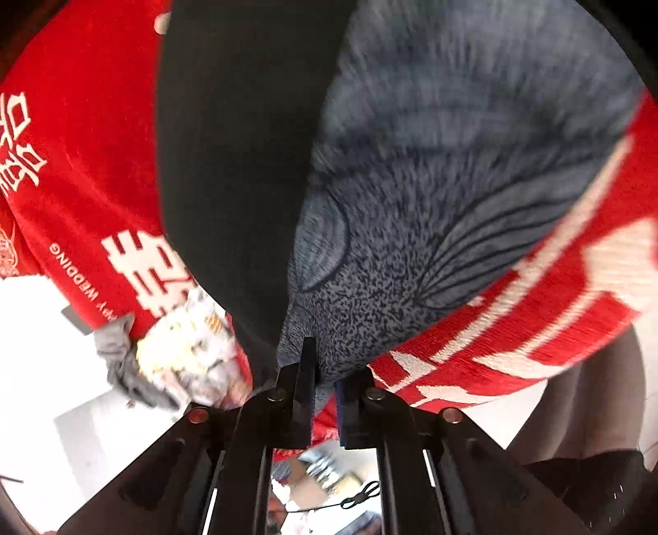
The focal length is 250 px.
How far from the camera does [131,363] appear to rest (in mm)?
694

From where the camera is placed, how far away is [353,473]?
7.521 feet

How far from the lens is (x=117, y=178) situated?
1.046 feet

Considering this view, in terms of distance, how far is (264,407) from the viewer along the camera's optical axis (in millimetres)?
73

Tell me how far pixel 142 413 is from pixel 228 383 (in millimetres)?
445

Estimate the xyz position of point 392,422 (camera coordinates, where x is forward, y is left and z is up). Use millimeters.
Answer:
(64, -20, -40)

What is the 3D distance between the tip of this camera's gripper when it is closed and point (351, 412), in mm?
55

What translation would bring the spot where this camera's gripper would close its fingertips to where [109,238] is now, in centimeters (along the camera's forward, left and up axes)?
(29.4, 48.9, 13.8)

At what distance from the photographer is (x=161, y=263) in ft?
1.80

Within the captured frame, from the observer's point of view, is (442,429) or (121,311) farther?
(121,311)

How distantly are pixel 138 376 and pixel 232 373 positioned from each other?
1.215ft

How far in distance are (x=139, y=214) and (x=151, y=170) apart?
0.10m

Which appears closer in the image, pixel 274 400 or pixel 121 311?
pixel 274 400

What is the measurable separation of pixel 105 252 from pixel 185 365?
0.42 metres

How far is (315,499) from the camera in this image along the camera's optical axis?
2.16 m

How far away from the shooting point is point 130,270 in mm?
525

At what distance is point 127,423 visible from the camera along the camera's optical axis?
692 millimetres

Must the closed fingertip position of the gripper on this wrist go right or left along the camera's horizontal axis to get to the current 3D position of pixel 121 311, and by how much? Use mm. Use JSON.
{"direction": "left", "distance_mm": 639}

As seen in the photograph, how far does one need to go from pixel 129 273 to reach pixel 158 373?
0.36 meters

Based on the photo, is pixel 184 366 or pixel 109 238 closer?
pixel 109 238

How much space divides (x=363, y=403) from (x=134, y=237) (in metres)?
0.60

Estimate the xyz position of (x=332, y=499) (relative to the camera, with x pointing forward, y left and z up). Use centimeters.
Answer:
(215.9, -9.8, -248.4)

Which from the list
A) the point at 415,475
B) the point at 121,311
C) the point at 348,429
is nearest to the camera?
the point at 415,475

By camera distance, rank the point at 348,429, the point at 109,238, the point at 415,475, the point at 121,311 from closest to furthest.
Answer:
the point at 415,475
the point at 348,429
the point at 109,238
the point at 121,311

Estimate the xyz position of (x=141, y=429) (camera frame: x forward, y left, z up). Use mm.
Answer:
(712, 741, -593)

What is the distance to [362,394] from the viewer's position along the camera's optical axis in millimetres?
82

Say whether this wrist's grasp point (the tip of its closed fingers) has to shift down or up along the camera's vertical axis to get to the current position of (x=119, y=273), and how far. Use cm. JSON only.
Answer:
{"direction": "up", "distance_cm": 6.2}
